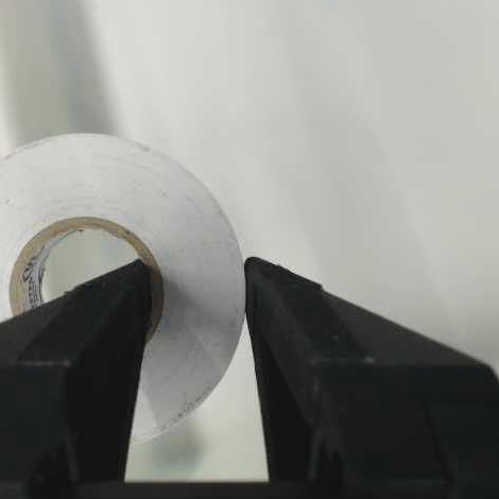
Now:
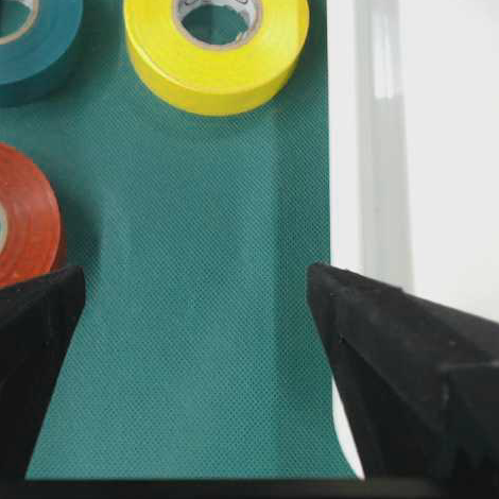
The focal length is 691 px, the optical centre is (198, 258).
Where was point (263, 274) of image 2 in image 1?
hidden
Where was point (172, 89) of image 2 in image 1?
out of view
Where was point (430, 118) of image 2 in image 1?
[136, 109]
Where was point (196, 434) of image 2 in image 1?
out of view
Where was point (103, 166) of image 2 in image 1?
out of view
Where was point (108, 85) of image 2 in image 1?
out of view
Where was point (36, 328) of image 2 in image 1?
on the gripper
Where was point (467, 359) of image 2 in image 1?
on the gripper
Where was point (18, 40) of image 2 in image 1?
out of view
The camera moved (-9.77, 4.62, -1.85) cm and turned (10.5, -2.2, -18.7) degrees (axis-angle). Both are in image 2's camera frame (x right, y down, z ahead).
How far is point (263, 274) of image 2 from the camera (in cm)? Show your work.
Same point in image 1: hidden, so can't triangulate
Depth by eye ~ 26.4 cm
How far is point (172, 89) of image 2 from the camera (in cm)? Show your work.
Same point in image 1: out of view, so can't triangulate
Depth by eye ~ 27.0 cm
